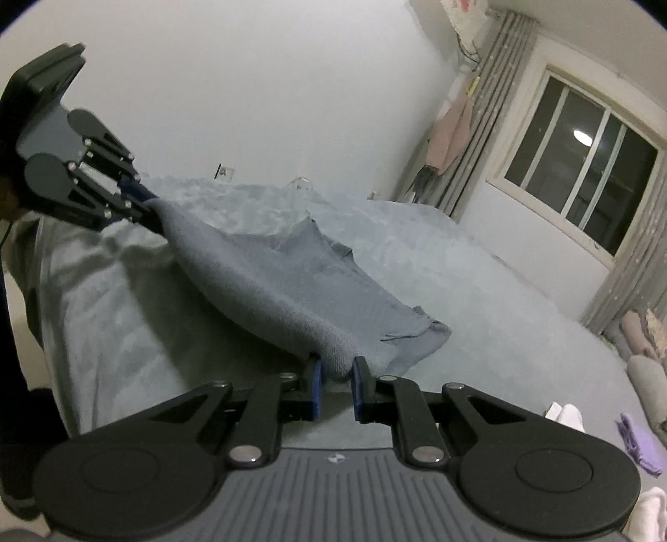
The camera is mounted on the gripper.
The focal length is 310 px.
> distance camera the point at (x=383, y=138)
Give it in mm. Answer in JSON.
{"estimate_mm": 1841}
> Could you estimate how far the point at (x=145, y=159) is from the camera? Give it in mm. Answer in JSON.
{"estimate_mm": 934}
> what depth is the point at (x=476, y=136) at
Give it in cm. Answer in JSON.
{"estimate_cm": 203.6}
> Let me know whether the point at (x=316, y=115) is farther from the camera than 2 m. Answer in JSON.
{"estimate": false}
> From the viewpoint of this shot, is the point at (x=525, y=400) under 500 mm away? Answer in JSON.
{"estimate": true}
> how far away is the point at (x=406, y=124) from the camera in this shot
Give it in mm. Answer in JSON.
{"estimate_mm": 1900}
